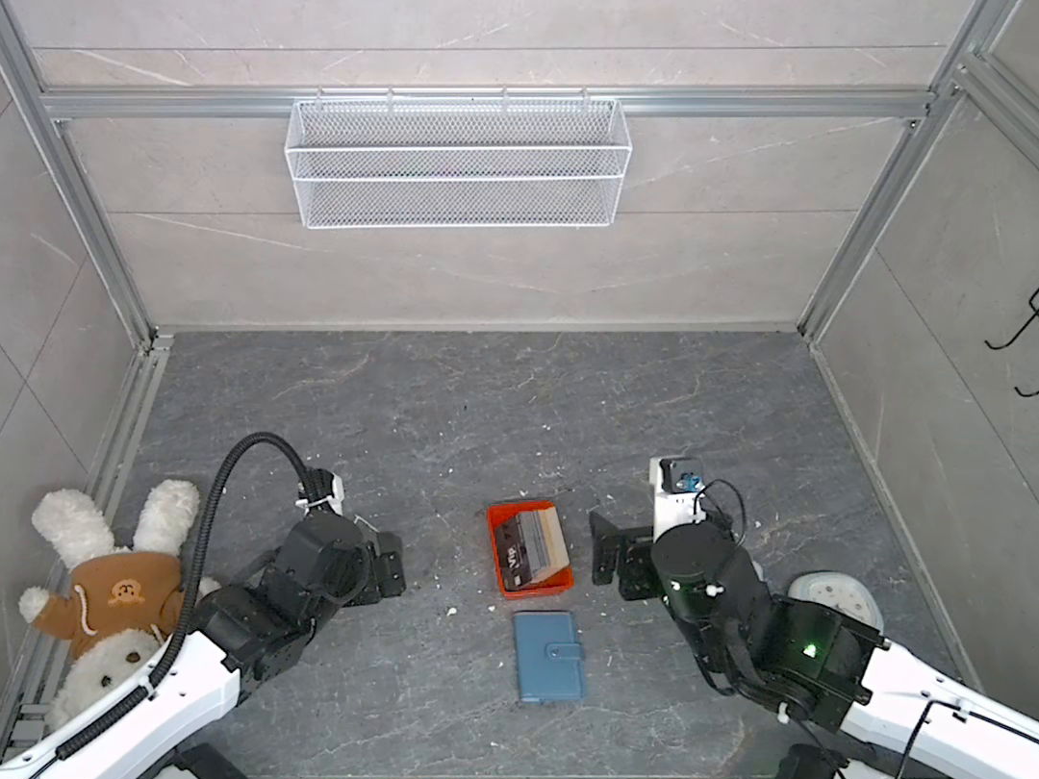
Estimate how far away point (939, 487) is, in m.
0.98
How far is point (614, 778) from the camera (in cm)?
78.9
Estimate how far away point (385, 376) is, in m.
1.17
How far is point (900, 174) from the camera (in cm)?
100.8
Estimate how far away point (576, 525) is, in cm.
99.2
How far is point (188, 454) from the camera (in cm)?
107.3
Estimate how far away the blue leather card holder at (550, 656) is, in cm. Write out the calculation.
Physical span ≈ 11.4 cm
Endpoints: (550, 609), (550, 704)
Span in pixels = 704 - 609 = 95 px
Focal length ≈ 700 px
Distance = focal length * physical span / span in pixels = 700 * 11.4 / 95 = 84.0 cm
